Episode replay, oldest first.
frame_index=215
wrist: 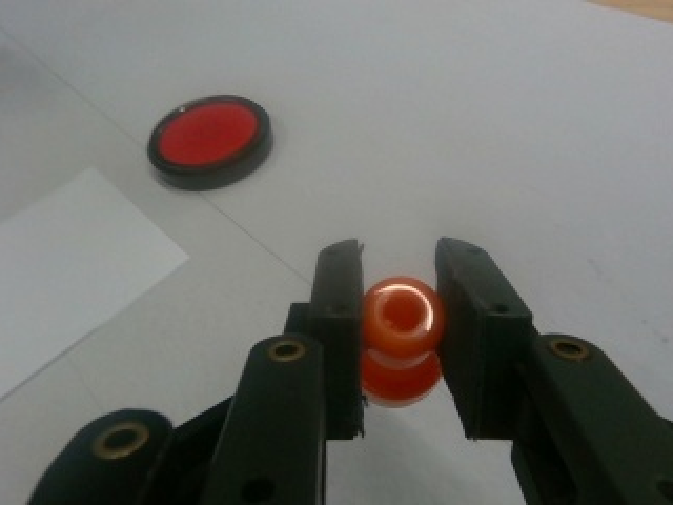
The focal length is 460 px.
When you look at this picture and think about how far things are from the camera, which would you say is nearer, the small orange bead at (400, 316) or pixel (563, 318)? the small orange bead at (400, 316)
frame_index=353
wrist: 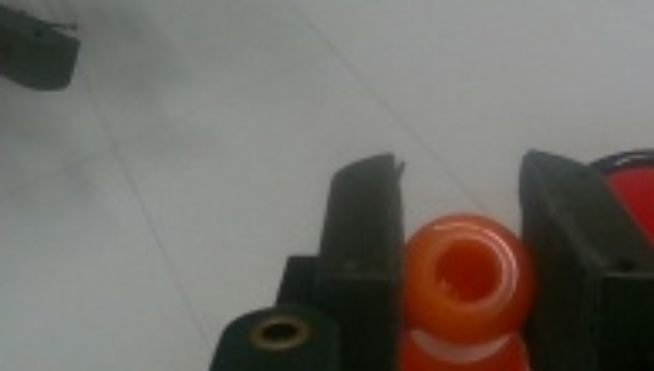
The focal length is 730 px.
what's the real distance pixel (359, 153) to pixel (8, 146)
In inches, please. 5.4 inches
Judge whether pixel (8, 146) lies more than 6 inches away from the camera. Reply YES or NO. YES
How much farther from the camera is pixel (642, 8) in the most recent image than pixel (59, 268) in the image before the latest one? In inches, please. 2.0 inches
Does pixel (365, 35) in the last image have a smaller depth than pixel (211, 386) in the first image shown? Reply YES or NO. NO
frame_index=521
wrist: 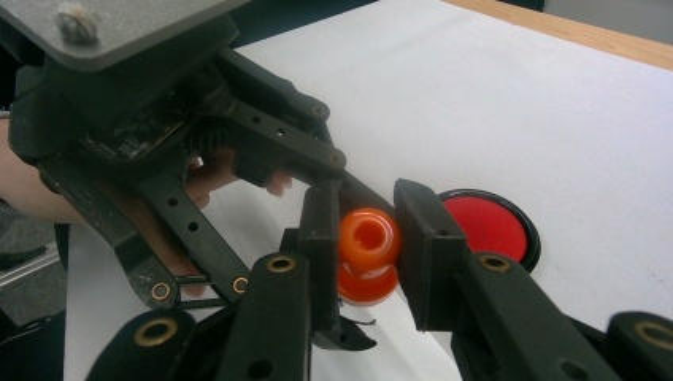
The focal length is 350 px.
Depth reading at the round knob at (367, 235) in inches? 4.5 inches
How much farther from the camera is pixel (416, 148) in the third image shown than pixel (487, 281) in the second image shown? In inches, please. 7.0 inches
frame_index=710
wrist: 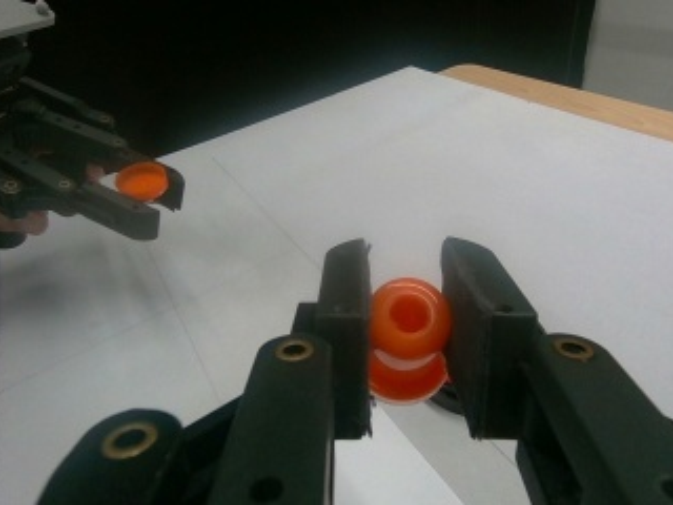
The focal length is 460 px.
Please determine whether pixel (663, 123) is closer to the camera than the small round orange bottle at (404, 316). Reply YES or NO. NO
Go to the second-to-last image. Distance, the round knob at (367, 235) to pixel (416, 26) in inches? 15.6 inches
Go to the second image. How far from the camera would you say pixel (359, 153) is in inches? 10.0 inches
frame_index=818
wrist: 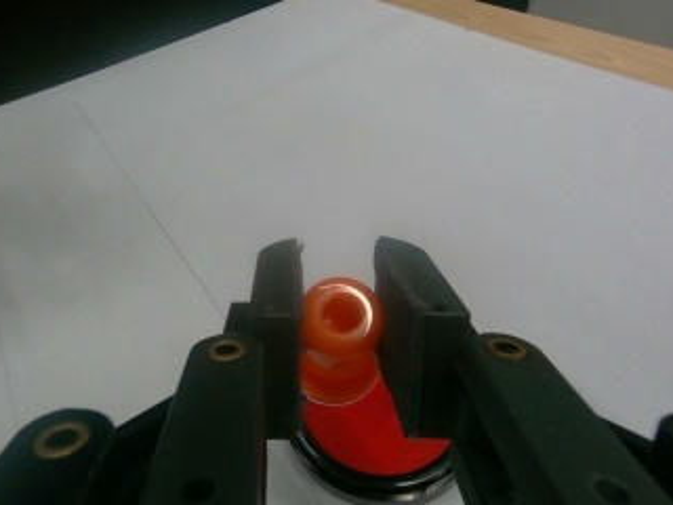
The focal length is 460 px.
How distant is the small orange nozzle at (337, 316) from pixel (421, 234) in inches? 5.4 inches
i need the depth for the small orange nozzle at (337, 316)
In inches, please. 3.8 inches
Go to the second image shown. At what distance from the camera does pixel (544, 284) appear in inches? 3.5 inches
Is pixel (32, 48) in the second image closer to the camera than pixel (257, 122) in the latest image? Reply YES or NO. YES
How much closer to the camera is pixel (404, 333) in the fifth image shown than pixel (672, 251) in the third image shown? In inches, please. 4.0 inches
